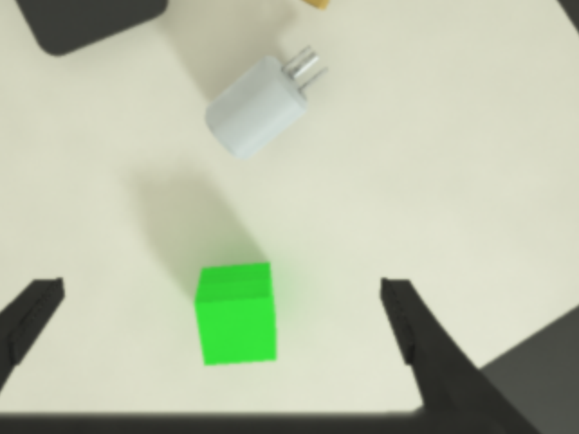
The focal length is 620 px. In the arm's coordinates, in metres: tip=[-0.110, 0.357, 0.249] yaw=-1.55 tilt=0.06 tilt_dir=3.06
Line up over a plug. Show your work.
Plug: at (260, 105)
Going straight down, the gripper lands at: (247, 115)
Error right in the picture ≈ 0.006 m
Error up in the picture ≈ 0.005 m
Picture right, in the arm's axes = (cos(yaw), sin(yaw)) = (cos(-1.55), sin(-1.55)) = (0.021, -1.000)
Picture up, in the arm's axes = (-sin(yaw), cos(yaw)) = (1.000, 0.021)
Move = error right · picture right + error up · picture up = 0.006 · (0.021, -1.000) + 0.005 · (1.000, 0.021) = (0.005, -0.006) m
Goal = tip + move = (-0.110, 0.357) + (0.005, -0.006) = (-0.105, 0.351) m
Length of the move = √(0.005² + (-0.006)²) = 0.008 m
Lined up before the move (within 0.02 m)? 0.008 < 0.02, so yes
